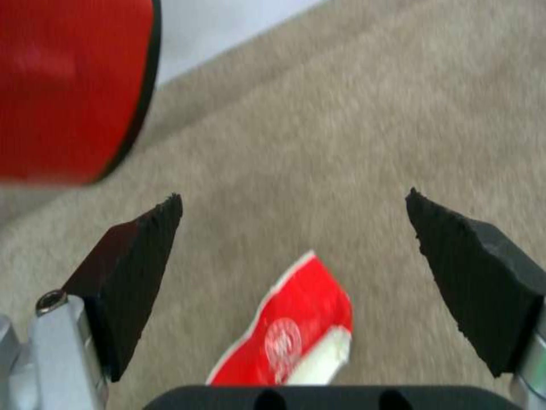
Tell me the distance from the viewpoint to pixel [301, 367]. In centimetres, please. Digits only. 25.3
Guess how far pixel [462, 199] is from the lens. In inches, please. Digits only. 14.0
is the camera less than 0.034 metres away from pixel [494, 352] No
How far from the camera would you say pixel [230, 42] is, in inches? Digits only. 21.2
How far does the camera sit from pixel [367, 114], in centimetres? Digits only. 42.9
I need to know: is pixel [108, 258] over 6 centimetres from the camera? Yes
